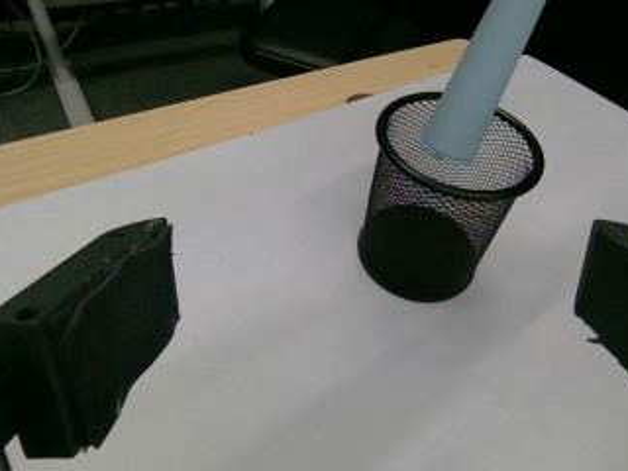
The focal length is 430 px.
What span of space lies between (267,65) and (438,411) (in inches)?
34.76

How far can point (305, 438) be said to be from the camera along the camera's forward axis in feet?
0.697

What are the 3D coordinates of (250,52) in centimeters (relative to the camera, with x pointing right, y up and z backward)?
(-13.9, 40.6, -95.5)

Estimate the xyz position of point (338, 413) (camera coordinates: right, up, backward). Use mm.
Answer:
(13, -93, -221)

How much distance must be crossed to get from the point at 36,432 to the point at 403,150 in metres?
0.242

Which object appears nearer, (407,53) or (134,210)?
(134,210)

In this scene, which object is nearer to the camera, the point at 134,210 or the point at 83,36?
the point at 134,210

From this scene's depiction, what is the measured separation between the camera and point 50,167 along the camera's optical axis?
0.357 metres

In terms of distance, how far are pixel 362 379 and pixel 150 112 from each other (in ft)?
1.052

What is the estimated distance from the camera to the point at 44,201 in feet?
1.001

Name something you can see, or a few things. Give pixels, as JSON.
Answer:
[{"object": "black mesh cup", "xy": [448, 210]}]

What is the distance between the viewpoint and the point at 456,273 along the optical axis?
9.96 inches

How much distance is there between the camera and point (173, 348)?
0.240 m

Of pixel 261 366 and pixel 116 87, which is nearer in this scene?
pixel 261 366

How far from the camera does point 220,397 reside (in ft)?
0.735

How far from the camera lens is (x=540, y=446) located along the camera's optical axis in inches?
8.46

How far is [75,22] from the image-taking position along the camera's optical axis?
5.653 feet

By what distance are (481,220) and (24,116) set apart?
1.550 meters
